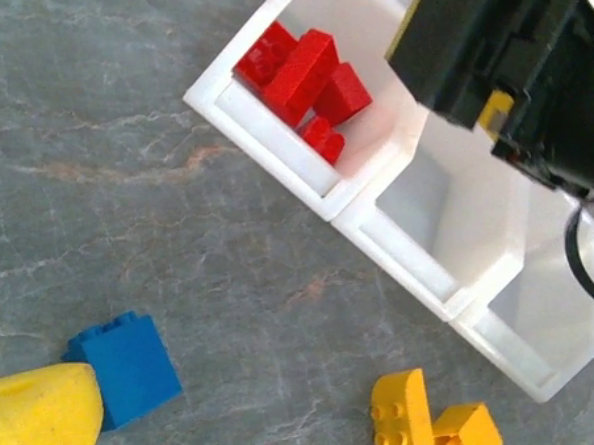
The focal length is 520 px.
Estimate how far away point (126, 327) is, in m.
0.23
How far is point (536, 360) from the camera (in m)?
0.41
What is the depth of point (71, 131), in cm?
27.7
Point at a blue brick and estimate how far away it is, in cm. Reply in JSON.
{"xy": [125, 349], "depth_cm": 22.2}
